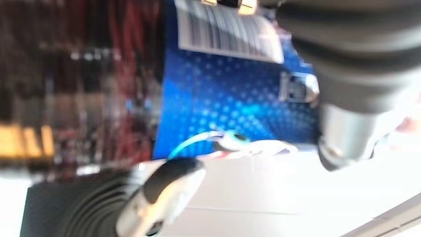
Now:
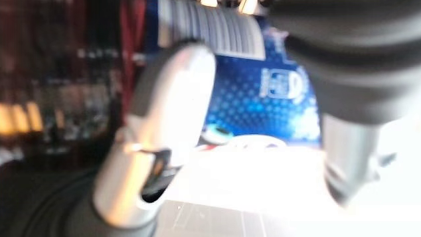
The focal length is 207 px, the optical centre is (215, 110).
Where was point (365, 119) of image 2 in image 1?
on the gripper
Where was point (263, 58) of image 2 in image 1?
moved
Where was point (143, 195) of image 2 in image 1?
moved
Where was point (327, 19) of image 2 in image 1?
on the gripper
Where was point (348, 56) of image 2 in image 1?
on the gripper
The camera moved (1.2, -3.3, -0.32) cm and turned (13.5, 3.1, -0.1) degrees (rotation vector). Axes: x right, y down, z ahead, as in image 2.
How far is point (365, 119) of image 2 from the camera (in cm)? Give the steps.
In image 1: it moves with the camera, so can't triangulate
Depth by eye ~ 6.2 cm
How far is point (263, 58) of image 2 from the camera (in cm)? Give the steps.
In image 1: it moved, so can't triangulate
Depth by eye ~ 7.7 cm
